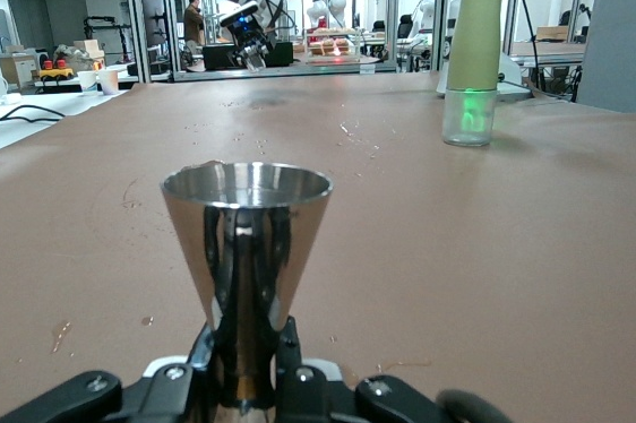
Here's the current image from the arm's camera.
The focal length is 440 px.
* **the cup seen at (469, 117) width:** 6.9 centimeters.
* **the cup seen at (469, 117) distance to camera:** 65.7 centimeters.
